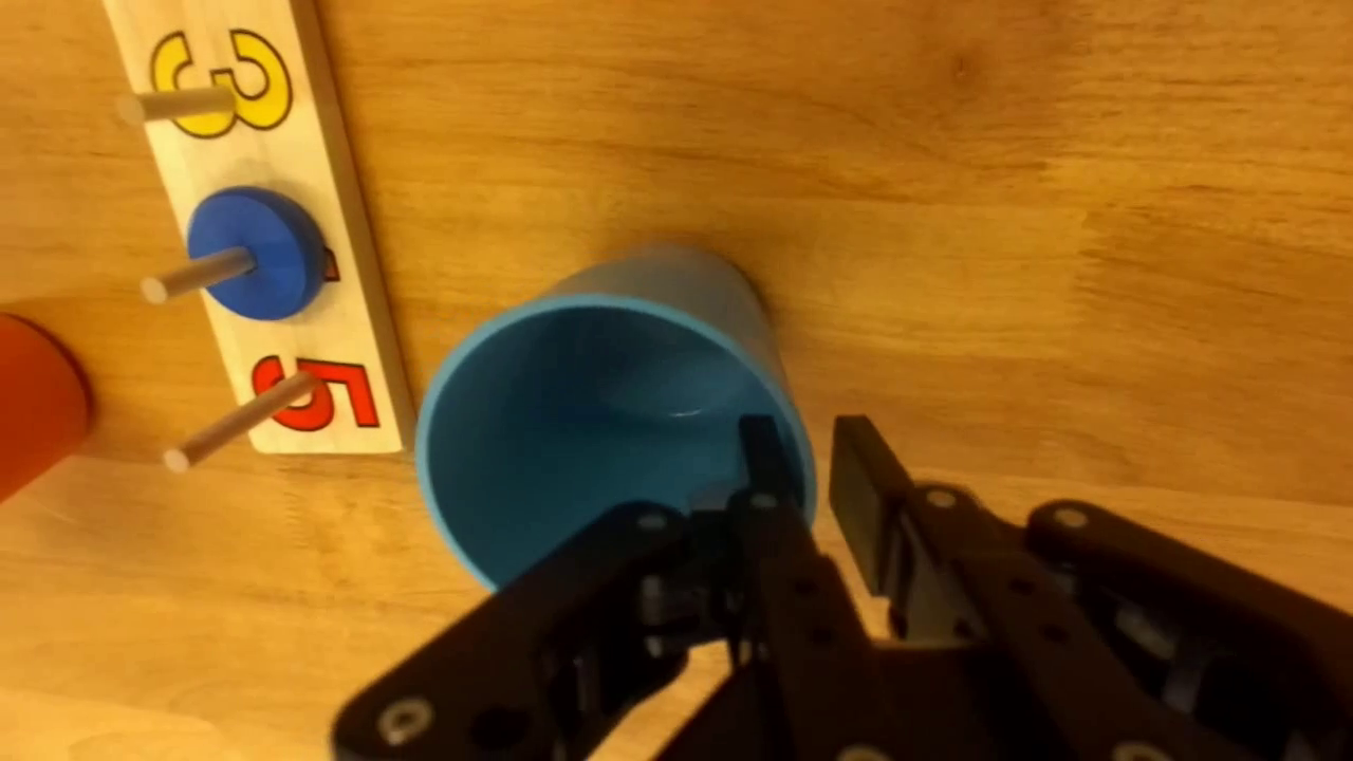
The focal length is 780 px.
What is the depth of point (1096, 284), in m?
0.196
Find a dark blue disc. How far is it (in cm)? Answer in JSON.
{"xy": [260, 254], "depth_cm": 21.6}
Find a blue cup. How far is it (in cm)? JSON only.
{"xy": [519, 423], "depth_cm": 19.4}
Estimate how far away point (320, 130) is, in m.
0.209
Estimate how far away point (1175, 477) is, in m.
0.212
